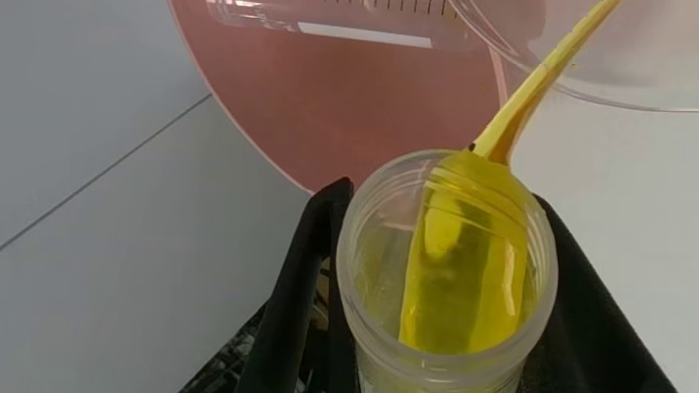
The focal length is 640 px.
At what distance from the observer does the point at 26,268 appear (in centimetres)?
39.1

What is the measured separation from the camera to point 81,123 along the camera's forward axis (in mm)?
359

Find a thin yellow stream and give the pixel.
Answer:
[590, 22]

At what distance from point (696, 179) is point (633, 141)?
0.028 meters

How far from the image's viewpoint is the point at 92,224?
1.377ft

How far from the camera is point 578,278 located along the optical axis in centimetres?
9.6

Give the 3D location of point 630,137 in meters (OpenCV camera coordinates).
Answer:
(0.113, -0.024, 0.249)

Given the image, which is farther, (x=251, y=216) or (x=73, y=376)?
(x=251, y=216)

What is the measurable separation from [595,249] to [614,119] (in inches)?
3.07

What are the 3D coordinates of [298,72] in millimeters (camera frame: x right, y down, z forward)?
(-22, -55, 287)

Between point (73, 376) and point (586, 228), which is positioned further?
point (73, 376)

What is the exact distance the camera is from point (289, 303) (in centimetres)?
9.5

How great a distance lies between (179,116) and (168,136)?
0.051ft

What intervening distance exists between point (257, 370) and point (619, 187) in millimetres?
228

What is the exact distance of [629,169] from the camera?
0.260 meters

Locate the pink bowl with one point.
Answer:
[306,100]

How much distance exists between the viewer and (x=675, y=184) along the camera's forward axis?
0.249 m

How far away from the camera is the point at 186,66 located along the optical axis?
40.7 cm

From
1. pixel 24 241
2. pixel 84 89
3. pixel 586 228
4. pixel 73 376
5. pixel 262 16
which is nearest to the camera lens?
pixel 262 16
